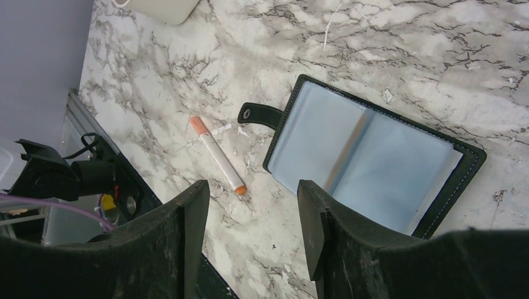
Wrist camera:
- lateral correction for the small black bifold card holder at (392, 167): Right.
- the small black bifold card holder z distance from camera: 19.9 cm.
